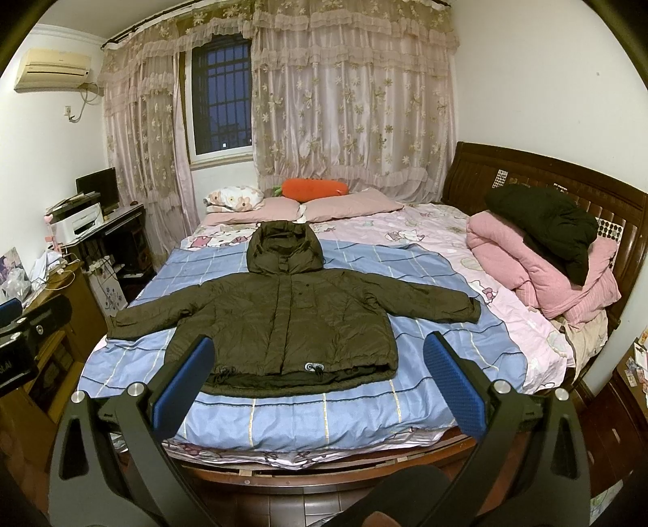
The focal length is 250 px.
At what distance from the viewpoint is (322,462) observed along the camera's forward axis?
476mm

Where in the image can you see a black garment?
(547, 223)

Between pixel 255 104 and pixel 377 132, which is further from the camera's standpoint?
pixel 377 132

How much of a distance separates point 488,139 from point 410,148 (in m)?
0.657

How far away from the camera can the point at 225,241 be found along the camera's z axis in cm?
132.7

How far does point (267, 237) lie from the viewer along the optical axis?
1067 mm

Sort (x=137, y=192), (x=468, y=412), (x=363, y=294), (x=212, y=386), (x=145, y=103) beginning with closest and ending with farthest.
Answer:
(x=468, y=412) → (x=212, y=386) → (x=363, y=294) → (x=145, y=103) → (x=137, y=192)

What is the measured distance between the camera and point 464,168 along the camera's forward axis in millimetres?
1704

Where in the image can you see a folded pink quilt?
[539,268]

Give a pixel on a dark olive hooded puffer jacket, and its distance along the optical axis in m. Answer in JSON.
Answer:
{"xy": [284, 316], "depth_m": 0.718}

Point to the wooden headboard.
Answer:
(527, 170)

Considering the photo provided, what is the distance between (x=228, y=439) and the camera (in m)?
0.400

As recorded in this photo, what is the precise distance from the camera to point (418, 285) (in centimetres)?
83.2

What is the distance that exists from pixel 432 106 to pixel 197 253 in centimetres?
205.1

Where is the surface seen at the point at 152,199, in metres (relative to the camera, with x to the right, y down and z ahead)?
(-1.402, -0.540, 1.688)

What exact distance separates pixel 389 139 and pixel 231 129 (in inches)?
50.54

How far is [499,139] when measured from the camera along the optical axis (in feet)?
4.146

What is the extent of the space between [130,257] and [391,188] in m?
2.336

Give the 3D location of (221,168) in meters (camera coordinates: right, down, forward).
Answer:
(-0.805, -0.777, 1.796)

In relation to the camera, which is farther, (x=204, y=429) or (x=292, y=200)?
(x=292, y=200)

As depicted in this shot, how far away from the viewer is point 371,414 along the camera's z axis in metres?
0.442
